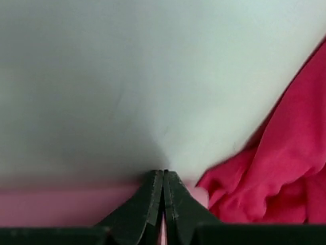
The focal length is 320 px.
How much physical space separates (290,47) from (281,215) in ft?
0.48

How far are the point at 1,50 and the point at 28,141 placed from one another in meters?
0.03

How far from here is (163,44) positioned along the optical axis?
9.3 centimetres

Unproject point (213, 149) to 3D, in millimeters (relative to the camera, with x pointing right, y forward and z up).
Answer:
(26, 164, -14)

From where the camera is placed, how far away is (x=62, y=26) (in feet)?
0.24

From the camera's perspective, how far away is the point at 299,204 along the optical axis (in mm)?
231

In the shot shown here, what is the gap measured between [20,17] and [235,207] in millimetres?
169

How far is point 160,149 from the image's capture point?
0.440 feet

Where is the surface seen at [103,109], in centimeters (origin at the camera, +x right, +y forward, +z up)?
(-1.9, 9.9, 0.4)

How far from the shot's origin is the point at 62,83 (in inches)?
3.28

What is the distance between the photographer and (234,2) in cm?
10.0

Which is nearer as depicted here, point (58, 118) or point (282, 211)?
point (58, 118)

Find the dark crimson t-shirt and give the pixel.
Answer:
(324,140)

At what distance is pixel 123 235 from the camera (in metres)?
0.07

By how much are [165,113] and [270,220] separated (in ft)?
0.56

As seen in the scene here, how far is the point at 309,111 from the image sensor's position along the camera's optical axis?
16.0cm

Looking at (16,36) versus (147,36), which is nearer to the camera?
(16,36)

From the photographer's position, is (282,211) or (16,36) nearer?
(16,36)
